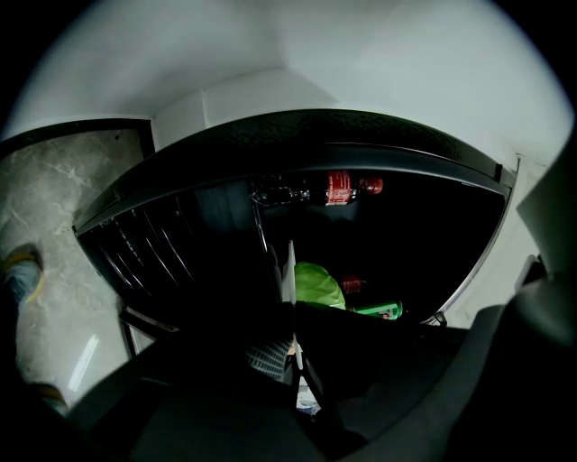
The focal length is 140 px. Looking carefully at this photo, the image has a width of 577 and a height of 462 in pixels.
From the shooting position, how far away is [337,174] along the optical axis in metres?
0.151

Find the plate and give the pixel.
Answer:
(291, 270)

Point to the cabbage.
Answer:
(318,285)
